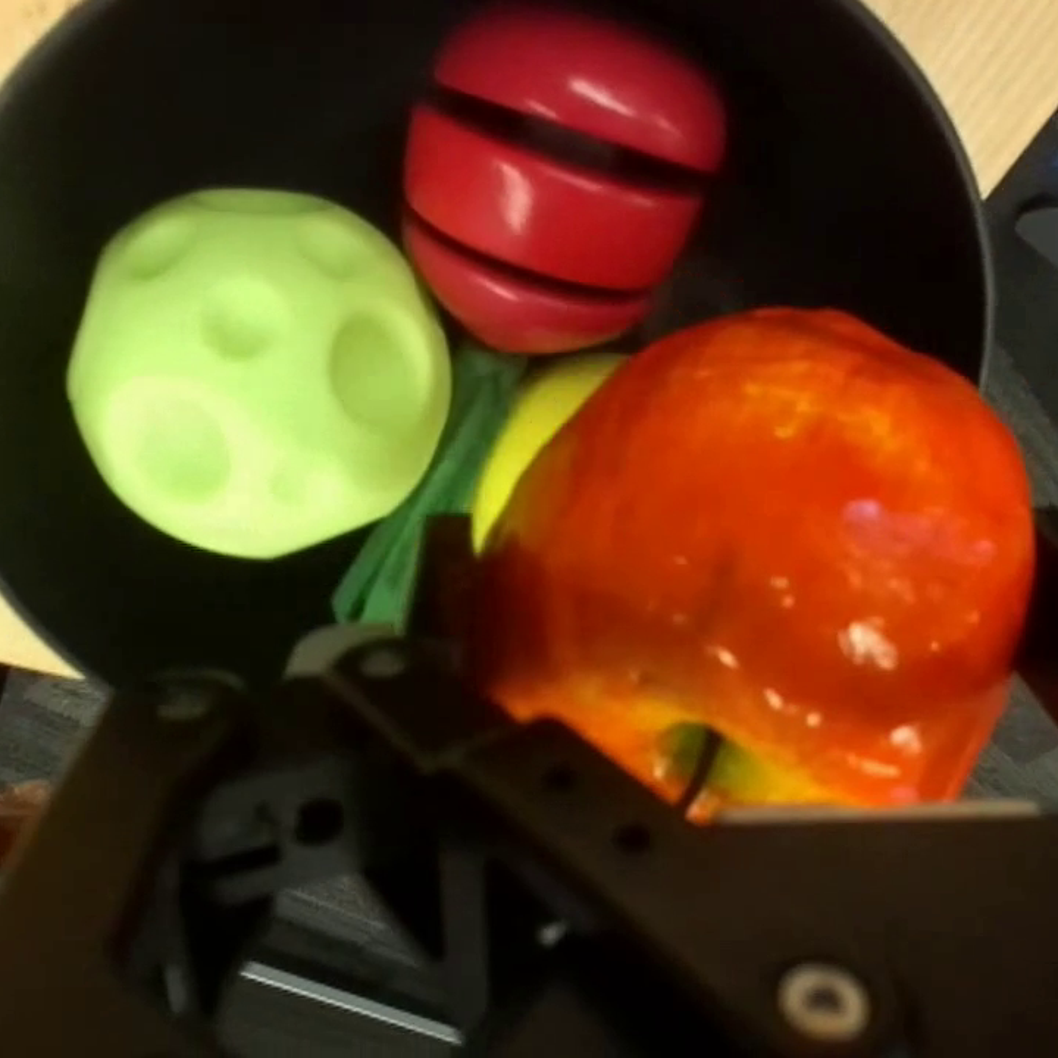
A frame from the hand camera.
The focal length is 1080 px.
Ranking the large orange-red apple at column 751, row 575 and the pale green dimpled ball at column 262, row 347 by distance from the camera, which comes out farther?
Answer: The pale green dimpled ball.
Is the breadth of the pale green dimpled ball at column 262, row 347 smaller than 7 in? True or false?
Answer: True.
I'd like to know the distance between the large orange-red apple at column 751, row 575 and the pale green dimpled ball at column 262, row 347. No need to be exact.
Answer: Around 11 cm.
